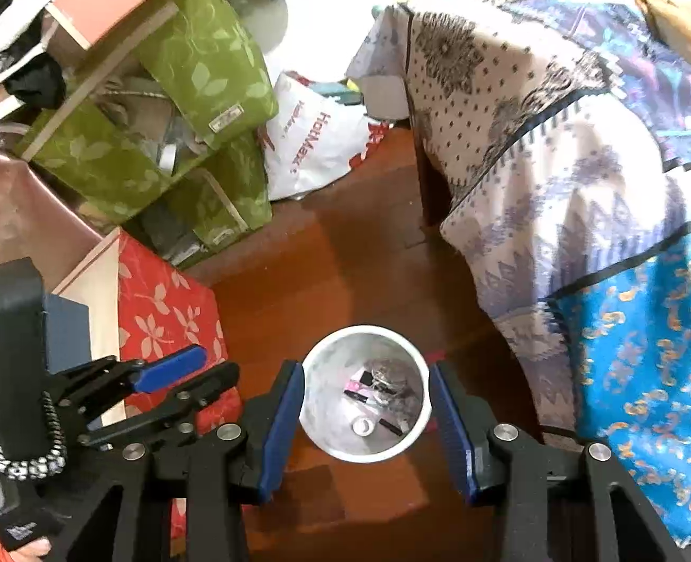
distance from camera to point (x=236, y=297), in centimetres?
About 77.3 cm from the camera.
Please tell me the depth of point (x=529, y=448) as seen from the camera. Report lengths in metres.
Somewhere near 0.064 m.
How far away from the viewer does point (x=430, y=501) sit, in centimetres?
It's about 48.4 cm away.
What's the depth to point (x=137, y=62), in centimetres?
Estimated at 32.4 cm.
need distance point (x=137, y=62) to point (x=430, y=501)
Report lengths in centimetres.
Best guess: 86.8 cm.
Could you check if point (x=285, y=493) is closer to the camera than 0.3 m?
nope
